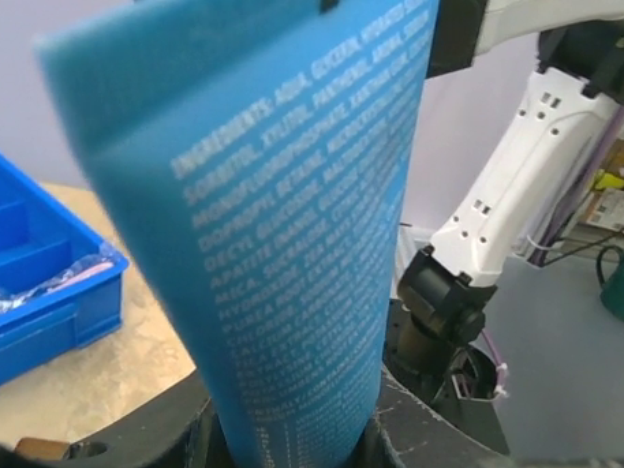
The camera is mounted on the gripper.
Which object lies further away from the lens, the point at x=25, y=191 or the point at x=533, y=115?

The point at x=25, y=191

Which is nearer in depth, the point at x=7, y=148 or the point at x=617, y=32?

The point at x=617, y=32

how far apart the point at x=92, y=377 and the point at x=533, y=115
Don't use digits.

Forty-six centimetres

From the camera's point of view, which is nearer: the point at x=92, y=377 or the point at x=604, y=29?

The point at x=604, y=29

